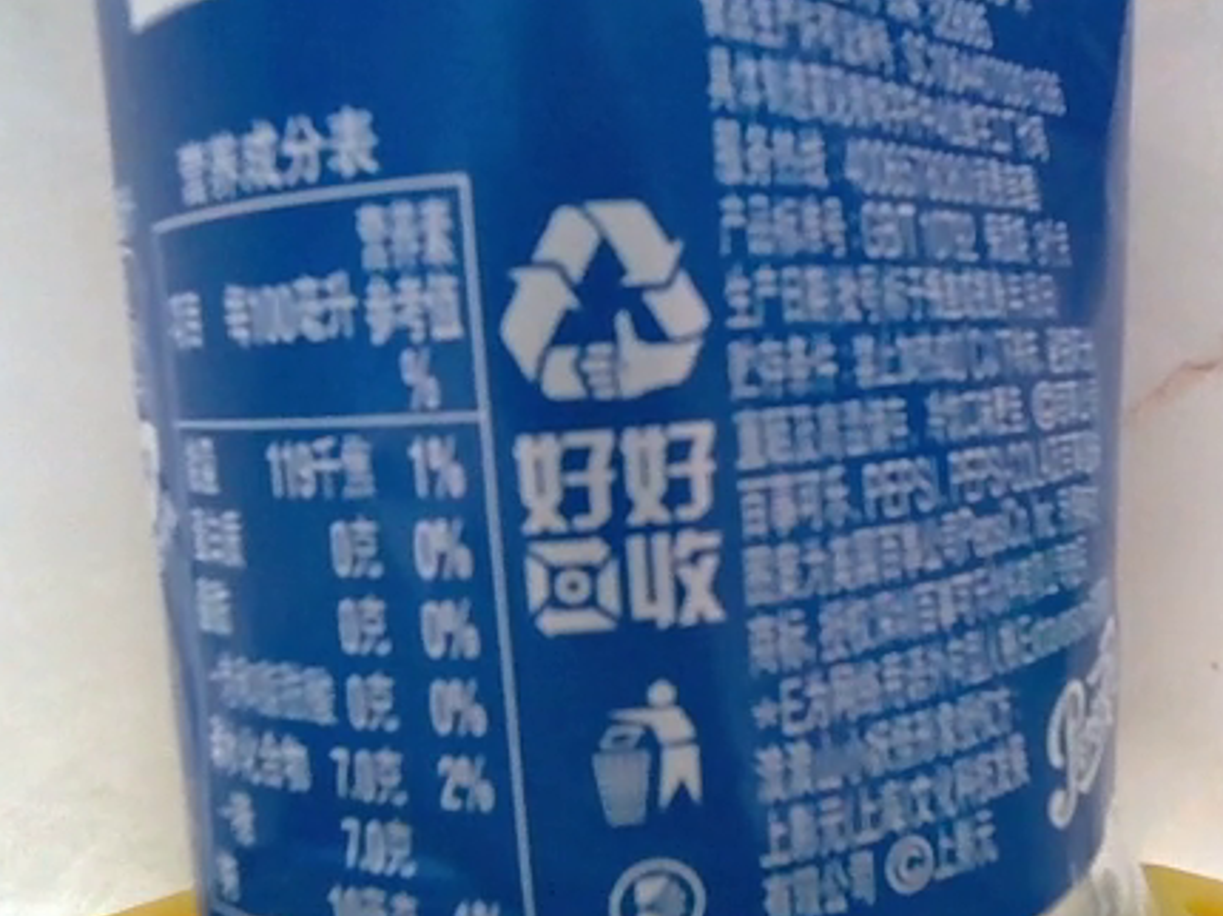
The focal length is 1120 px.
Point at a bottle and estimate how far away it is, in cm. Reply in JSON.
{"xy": [618, 203], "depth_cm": 5.0}
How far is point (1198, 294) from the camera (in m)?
0.11
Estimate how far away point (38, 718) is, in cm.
9.8
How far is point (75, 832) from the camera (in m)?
0.10
